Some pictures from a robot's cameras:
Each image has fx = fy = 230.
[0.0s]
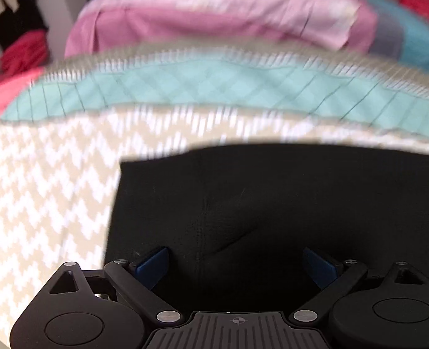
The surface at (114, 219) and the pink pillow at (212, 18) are 25 inches apart.
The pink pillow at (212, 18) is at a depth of 23 inches.
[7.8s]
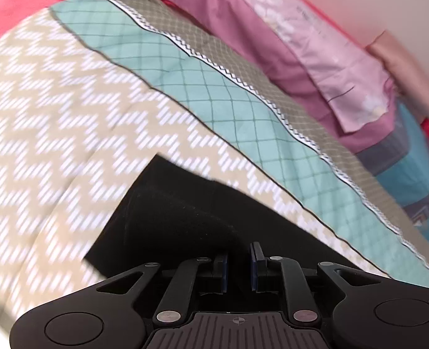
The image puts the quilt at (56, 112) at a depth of 8 inches.
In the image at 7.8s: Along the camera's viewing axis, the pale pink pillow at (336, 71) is 24 inches out.
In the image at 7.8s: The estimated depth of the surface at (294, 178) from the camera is 11 inches.
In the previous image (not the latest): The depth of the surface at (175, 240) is 6 inches.
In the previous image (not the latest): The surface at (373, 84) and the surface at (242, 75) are 6 inches apart.
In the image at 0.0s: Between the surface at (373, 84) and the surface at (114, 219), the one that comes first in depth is the surface at (114, 219).
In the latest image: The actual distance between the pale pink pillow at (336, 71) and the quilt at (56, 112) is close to 29 inches.
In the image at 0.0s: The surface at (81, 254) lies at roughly 6 inches from the camera.
